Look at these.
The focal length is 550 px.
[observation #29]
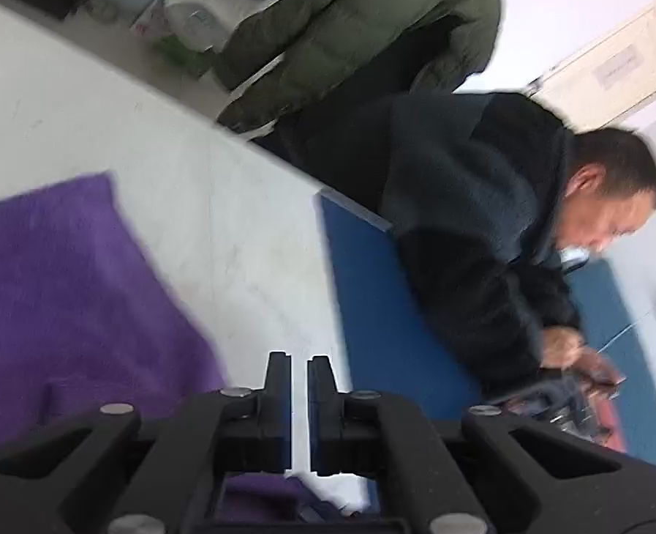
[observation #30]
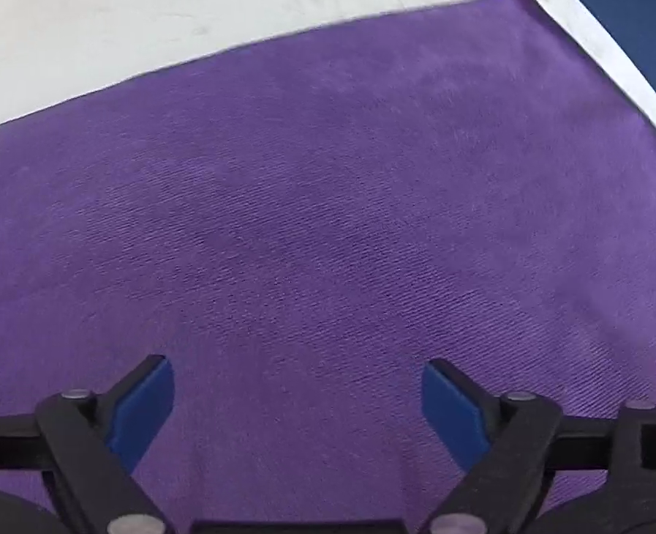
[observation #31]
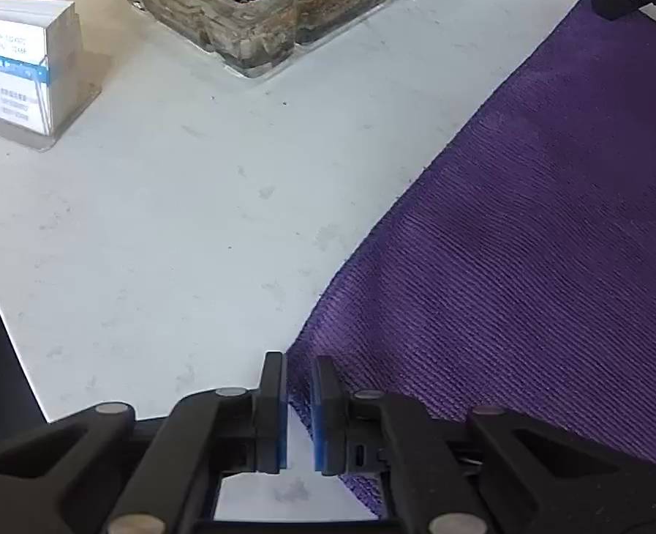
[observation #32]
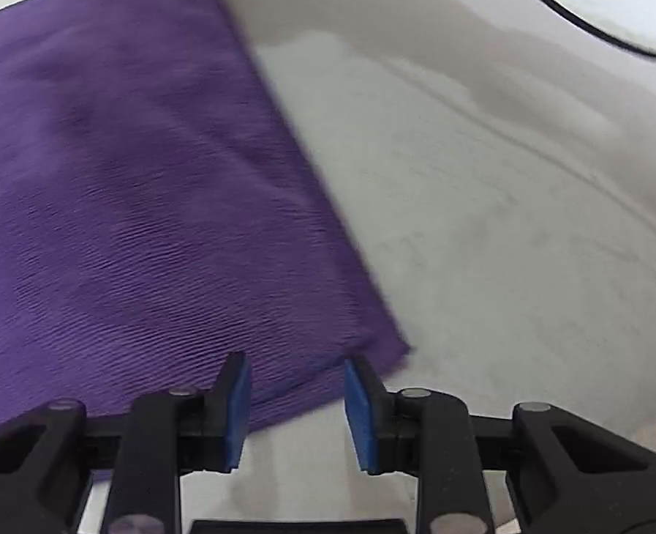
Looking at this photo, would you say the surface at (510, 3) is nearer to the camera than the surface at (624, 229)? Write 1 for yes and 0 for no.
0

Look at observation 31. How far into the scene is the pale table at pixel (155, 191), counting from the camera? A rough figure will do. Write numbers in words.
Twenty-three centimetres

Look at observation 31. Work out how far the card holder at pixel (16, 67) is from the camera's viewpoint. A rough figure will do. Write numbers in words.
Twenty-three centimetres

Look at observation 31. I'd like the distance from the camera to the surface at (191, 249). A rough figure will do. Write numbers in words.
Twenty-one centimetres

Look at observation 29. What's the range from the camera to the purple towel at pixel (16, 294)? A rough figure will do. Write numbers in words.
Thirty centimetres

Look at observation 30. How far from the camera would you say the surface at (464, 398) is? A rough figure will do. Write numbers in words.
Eleven centimetres

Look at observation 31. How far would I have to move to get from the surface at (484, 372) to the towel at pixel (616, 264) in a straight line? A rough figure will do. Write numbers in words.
Seven centimetres

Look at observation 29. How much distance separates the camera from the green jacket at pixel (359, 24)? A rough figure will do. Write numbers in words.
One hundred three centimetres

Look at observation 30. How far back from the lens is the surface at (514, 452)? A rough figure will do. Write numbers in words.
Eight centimetres

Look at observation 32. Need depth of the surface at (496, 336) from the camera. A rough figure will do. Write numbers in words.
Twenty-three centimetres

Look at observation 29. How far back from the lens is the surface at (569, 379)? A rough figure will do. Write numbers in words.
Sixty-seven centimetres

